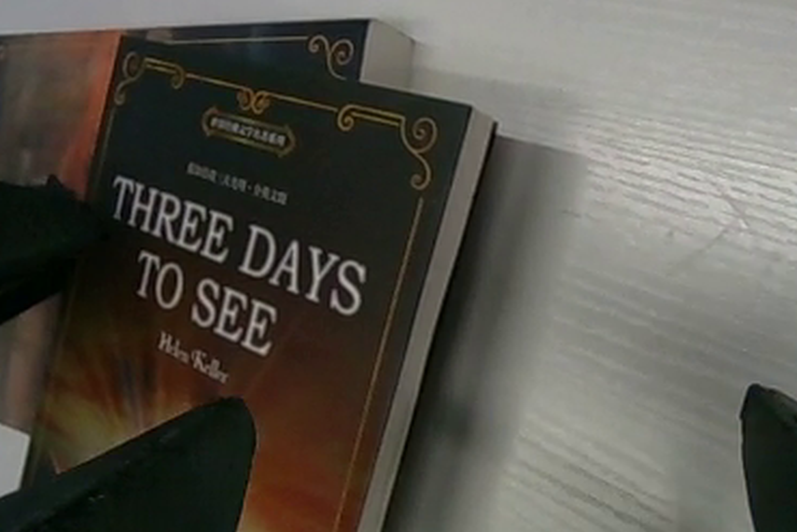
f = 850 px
Q1. What's the spacing between the jaw tips and the book located at (x=272, y=268)?
A1. 10 cm.

